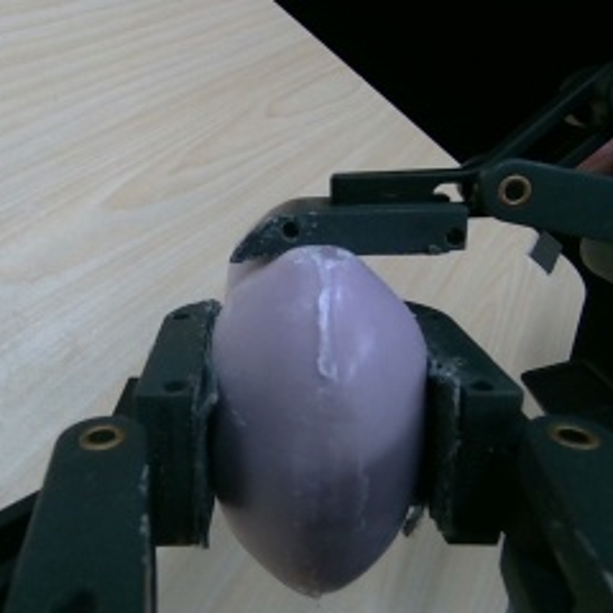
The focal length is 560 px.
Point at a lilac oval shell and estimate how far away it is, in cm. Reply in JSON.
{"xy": [320, 351], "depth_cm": 7.3}
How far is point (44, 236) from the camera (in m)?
0.243
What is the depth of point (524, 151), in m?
0.081
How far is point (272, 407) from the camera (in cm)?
7.5
